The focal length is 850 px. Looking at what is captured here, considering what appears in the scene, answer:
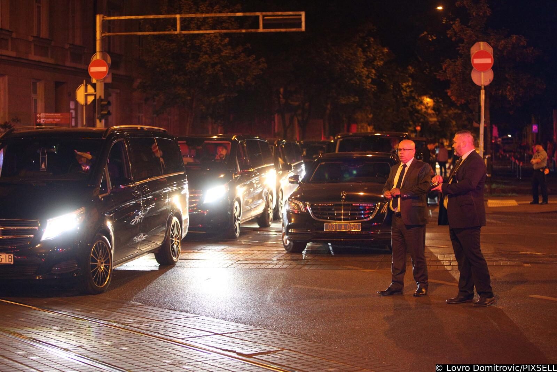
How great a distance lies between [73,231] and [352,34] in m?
33.4

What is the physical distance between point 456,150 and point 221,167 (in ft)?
25.3

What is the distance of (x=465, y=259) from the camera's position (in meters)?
8.99

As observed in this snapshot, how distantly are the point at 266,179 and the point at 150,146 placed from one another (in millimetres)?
6684

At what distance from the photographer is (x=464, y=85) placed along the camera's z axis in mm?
29734

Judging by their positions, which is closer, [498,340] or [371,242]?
[498,340]

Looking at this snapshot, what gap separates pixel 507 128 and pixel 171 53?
5283 cm

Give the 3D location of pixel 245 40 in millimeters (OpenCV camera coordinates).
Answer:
(-1392, -6192, 36531)

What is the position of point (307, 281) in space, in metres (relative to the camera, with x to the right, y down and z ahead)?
(0.36, 1.19, 10.62)

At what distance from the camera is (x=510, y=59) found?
1170 inches

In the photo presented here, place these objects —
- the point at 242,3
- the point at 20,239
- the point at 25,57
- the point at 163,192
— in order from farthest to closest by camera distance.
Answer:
the point at 242,3 > the point at 25,57 > the point at 163,192 > the point at 20,239

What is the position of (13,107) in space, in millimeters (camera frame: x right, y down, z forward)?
(-9156, -2709, 29547)

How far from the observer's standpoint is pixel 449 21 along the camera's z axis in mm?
31297

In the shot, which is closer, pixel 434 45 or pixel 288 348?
pixel 288 348

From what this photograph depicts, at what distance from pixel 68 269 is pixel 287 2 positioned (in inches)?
1237

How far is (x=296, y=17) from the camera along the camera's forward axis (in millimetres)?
23203

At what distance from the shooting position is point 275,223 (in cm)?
1927

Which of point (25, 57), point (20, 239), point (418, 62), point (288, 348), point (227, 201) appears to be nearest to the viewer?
point (288, 348)

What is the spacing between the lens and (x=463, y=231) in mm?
8797

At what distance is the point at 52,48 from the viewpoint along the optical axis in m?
31.9

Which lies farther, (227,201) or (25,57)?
(25,57)

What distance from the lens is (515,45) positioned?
2922cm

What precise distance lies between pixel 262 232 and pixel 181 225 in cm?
471
